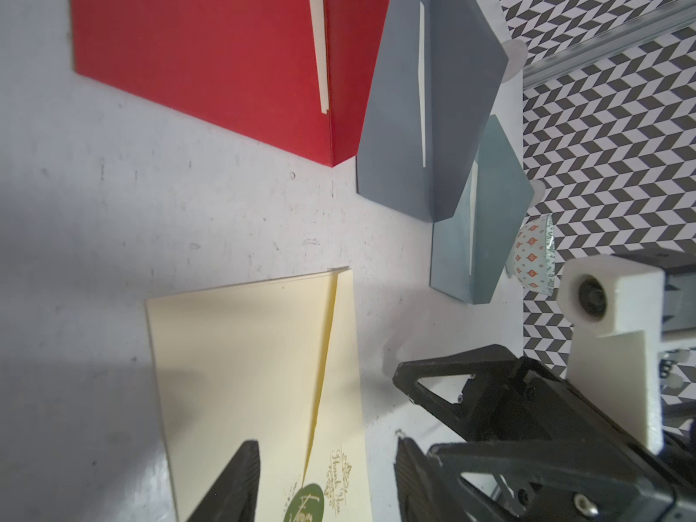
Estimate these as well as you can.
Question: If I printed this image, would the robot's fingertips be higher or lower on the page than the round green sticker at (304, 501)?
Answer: higher

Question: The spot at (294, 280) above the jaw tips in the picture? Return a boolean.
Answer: true

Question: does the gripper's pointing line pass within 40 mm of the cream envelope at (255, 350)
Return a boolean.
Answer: true

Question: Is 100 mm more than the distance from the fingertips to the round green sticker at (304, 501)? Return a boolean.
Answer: true

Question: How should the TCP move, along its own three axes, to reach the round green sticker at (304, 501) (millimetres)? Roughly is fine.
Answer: left: 6, down: 75 and forward: 24

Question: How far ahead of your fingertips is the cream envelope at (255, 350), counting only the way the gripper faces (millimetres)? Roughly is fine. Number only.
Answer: 41

